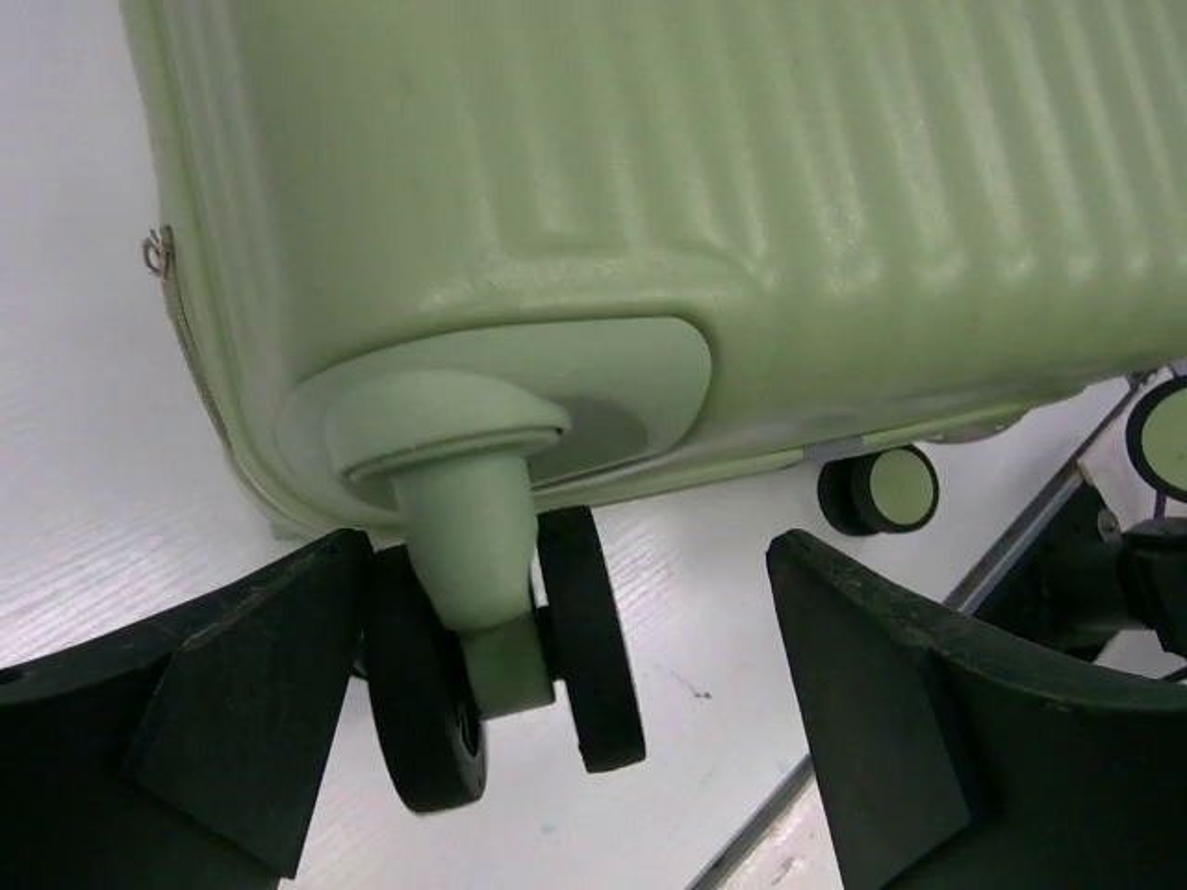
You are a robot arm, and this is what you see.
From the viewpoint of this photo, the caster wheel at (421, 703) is 12.6 centimeters away.
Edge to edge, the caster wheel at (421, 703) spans 1.7 centimeters.
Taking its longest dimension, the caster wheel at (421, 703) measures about 4.7 centimeters.
